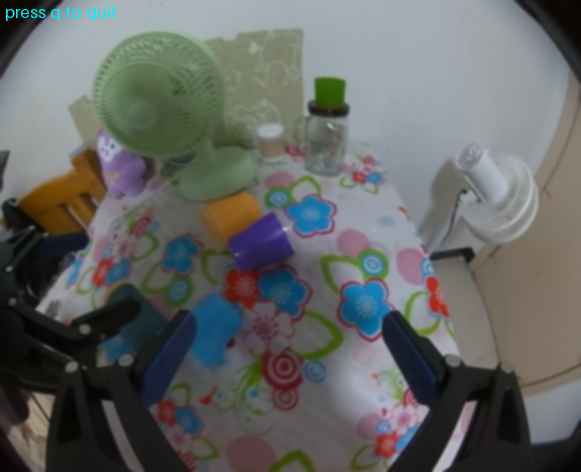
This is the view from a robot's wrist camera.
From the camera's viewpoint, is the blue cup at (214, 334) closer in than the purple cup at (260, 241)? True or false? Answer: True.
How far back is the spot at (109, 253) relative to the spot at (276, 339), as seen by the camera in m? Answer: 0.089 m.
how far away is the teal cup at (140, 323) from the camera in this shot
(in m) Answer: 0.218 m.
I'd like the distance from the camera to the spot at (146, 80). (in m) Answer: 0.171 m.
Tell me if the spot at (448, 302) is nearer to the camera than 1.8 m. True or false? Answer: True.
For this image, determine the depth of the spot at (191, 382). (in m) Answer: 0.224 m.
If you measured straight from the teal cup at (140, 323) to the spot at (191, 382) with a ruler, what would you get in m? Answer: 0.097 m.
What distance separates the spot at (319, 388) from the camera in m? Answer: 0.218 m.
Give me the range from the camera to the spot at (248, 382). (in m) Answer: 0.226 m.
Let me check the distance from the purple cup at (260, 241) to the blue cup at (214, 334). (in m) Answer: 0.122 m.
